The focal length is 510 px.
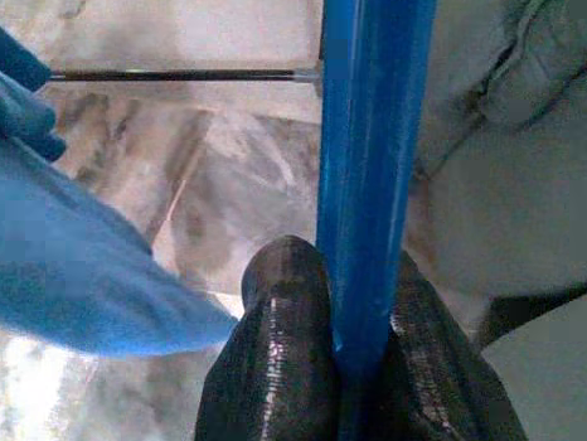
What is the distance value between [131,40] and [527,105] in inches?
27.97

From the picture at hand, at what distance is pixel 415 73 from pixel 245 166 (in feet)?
2.56

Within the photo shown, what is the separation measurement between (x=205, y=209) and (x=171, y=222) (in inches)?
2.25

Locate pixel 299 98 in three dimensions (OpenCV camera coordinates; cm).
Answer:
(1.0, -20.5, 85.9)

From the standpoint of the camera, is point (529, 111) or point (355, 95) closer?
point (355, 95)

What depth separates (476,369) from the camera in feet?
0.20

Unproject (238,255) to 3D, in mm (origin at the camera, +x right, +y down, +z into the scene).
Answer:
(-85, 54, 785)

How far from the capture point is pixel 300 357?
0.201 feet

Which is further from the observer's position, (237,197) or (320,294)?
(237,197)

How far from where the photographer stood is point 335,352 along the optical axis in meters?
0.07

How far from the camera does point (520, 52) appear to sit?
0.35 m

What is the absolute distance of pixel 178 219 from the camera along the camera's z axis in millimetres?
803

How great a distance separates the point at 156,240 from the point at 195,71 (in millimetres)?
294

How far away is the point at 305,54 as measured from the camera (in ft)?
2.86

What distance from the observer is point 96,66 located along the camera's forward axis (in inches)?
34.06

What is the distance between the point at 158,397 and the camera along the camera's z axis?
675mm

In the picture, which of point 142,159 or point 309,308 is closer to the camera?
point 309,308

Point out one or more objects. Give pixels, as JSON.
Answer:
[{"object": "bare blue hanger", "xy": [370, 126]}]
